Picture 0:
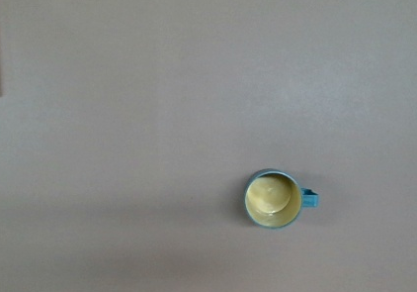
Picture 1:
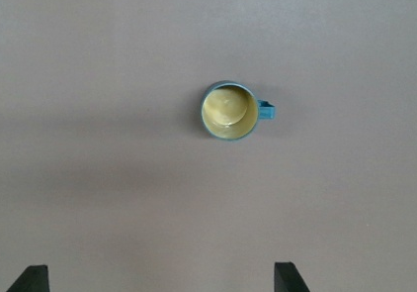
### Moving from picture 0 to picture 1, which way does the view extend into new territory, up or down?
down

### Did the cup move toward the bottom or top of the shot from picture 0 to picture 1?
top

